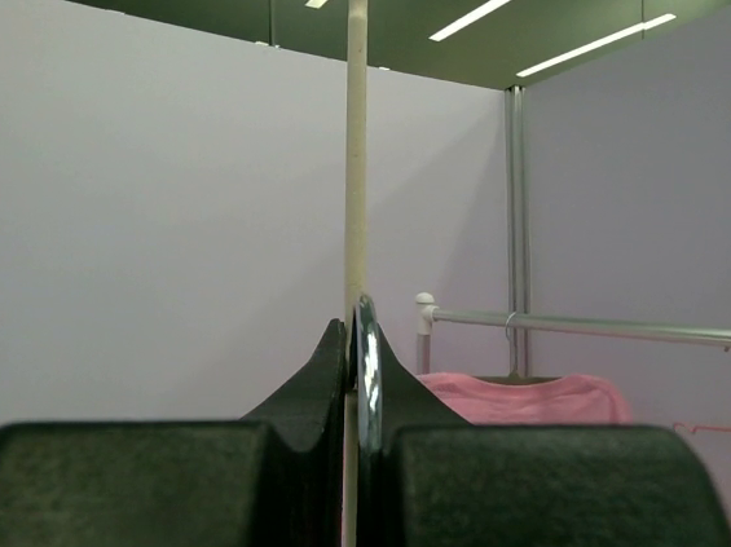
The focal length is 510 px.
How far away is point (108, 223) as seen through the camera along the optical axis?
2.077 feet

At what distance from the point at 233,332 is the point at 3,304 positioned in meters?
0.274

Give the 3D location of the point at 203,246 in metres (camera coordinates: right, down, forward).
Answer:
(-0.223, -0.037, 0.693)

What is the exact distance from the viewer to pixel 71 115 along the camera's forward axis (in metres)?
0.613

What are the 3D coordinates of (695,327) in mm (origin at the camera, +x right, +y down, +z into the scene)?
(352, 58, 533)

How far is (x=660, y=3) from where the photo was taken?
2559 millimetres

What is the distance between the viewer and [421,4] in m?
2.460

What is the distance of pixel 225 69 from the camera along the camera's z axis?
708 millimetres

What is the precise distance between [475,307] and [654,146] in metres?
0.394

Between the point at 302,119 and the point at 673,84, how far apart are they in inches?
21.96

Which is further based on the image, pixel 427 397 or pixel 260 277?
pixel 260 277

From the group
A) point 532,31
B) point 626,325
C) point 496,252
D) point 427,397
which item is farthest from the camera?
point 532,31

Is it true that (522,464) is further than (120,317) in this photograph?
No

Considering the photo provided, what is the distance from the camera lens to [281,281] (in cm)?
75.2

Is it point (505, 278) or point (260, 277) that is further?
point (505, 278)

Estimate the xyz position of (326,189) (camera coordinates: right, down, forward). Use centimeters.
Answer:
(-6.1, -13.1, 78.9)

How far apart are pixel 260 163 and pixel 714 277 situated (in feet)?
2.193

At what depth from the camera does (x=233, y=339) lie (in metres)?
0.715

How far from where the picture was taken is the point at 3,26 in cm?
58.0

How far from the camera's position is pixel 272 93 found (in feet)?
2.433

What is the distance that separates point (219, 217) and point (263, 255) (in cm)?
8.2

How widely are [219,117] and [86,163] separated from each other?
184mm

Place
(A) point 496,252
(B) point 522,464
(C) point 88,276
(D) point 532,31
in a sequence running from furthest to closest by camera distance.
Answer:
(D) point 532,31
(A) point 496,252
(C) point 88,276
(B) point 522,464
